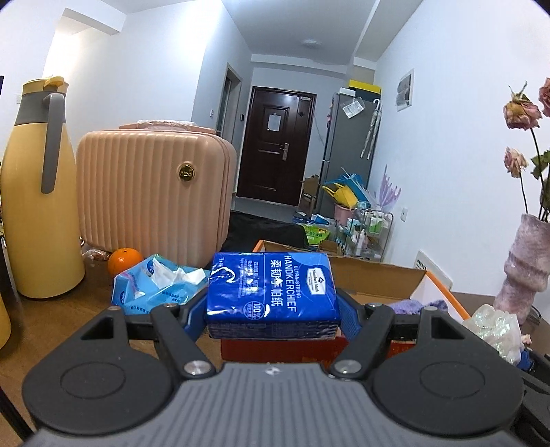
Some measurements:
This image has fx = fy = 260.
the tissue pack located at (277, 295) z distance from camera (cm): 12.7
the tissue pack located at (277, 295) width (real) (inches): 2.6
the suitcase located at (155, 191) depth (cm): 37.0
